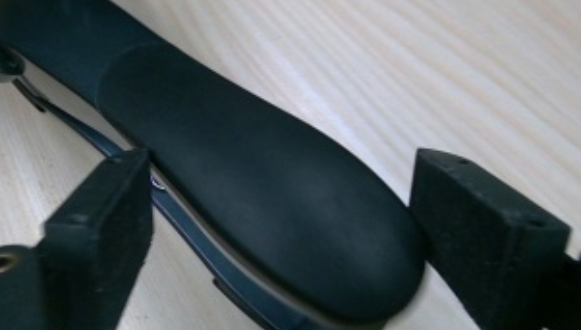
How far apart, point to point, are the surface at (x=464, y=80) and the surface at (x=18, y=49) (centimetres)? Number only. 20
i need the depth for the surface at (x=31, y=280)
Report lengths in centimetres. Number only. 6
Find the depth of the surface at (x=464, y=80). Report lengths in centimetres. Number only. 22
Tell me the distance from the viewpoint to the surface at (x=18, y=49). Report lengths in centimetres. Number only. 15
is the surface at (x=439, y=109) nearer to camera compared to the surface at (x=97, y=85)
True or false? False
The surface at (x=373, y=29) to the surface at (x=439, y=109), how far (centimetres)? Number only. 6
